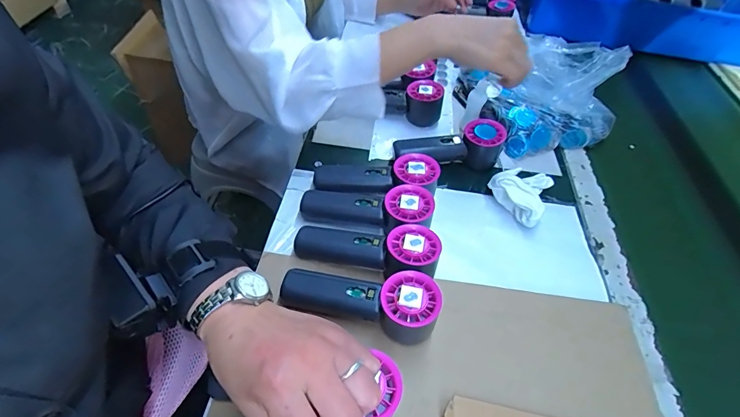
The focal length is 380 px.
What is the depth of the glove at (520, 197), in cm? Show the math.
Opposite edges: (487, 185), (544, 205)
Real size ~ 8.2 cm
Size in the image = sqrt((544 - 487)**2 + (205 - 185)**2) = 60 px
Distance from the camera = focal length * real size / size in the image = 380 * 8.2 / 60 = 51.9 cm
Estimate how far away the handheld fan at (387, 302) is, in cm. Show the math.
Opposite edges: (288, 270), (437, 319)
Real size ~ 15.7 cm
Size in the image = sqrt((437 - 288)**2 + (319 - 270)**2) = 157 px
Distance from the camera = focal length * real size / size in the image = 380 * 15.7 / 157 = 38.0 cm
